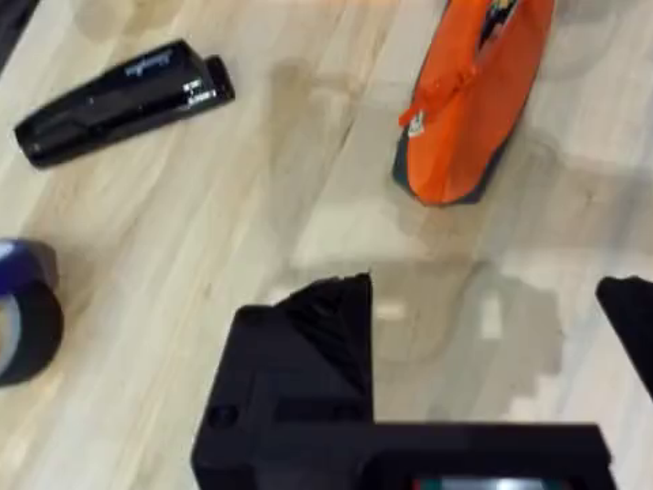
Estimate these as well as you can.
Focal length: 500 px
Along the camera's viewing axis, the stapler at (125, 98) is 39.0 cm out.
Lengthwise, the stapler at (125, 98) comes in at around 17.5 cm.
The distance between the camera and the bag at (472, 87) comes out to 32.3 cm.
